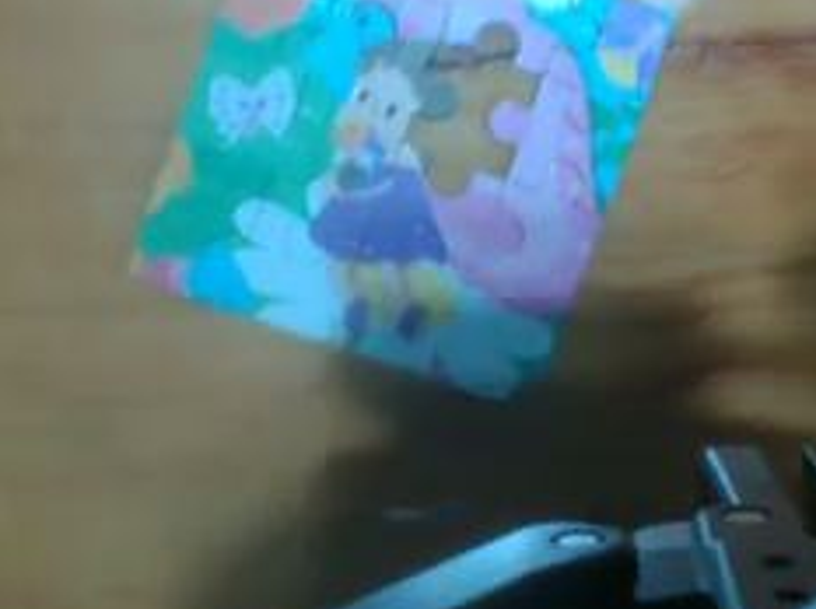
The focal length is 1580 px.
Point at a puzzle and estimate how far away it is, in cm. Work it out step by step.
Pixel: (429, 75)
Opposite edges: (202, 72), (605, 214)
Span in pixels = √((605 - 202)² + (214 - 72)²) = 427 px
True span ≈ 11.9 cm
Depth = focal length · true span / span in pixels = 1580 · 11.9 / 427 = 44.0 cm
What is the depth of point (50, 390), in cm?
44.3
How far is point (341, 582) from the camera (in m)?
0.45
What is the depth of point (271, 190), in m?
0.44
